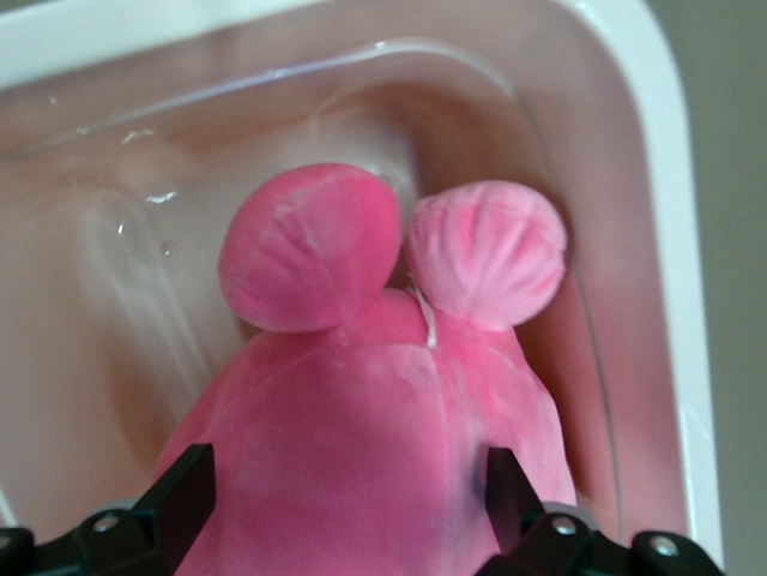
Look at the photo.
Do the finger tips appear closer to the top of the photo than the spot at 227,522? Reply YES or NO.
YES.
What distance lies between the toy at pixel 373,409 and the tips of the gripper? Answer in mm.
~25 mm.
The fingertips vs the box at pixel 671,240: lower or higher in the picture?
Lower.
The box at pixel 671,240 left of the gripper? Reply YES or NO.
NO.
